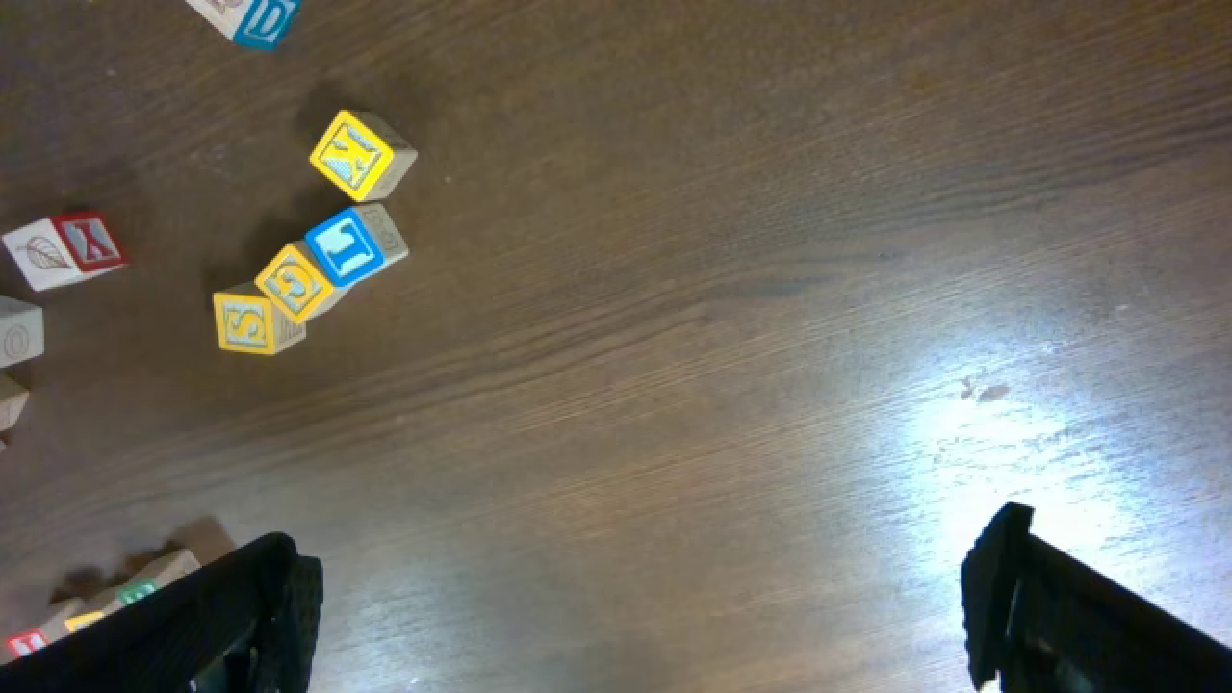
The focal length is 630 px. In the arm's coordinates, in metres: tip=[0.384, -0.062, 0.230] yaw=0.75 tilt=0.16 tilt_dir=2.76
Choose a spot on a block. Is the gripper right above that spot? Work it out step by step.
Block: at (258, 330)
Spot straight below the gripper: (644, 280)
Offset right in the image ≈ -0.196 m
Offset up in the image ≈ -0.023 m
Image right, in the arm's axes = (cos(yaw), sin(yaw)) = (cos(0.75), sin(0.75)) = (0.732, 0.682)
Image up, in the arm's axes = (-sin(yaw), cos(yaw)) = (-0.682, 0.732)
Move = offset right * image right + offset up * image up = -0.196 * (0.732, 0.682) + (-0.023) * (-0.682, 0.732) = (-0.128, -0.151) m
Goal = tip + move = (0.384, -0.062) + (-0.128, -0.151) = (0.256, -0.213) m
Length of the move = sqrt((-0.128)^2 + (-0.151)^2) = 0.198 m
Lined up (within 0.02 m)? 0.198 >= 0.02, so no
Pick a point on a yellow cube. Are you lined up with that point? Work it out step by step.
Yellow cube: at (293, 282)
Spot straight below the gripper: (644, 280)
Offset right in the image ≈ -0.173 m
Offset up in the image ≈ 0.002 m
Image right, in the arm's axes = (cos(yaw), sin(yaw)) = (cos(0.75), sin(0.75)) = (0.732, 0.682)
Image up, in the arm's axes = (-sin(yaw), cos(yaw)) = (-0.682, 0.732)
Move = offset right * image right + offset up * image up = -0.173 * (0.732, 0.682) + 0.002 * (-0.682, 0.732) = (-0.128, -0.117) m
Goal = tip + move = (0.384, -0.062) + (-0.128, -0.117) = (0.256, -0.179) m
Length of the move = sqrt((-0.128)^2 + (-0.117)^2) = 0.173 m
Lined up (within 0.02 m)? 0.173 >= 0.02, so no
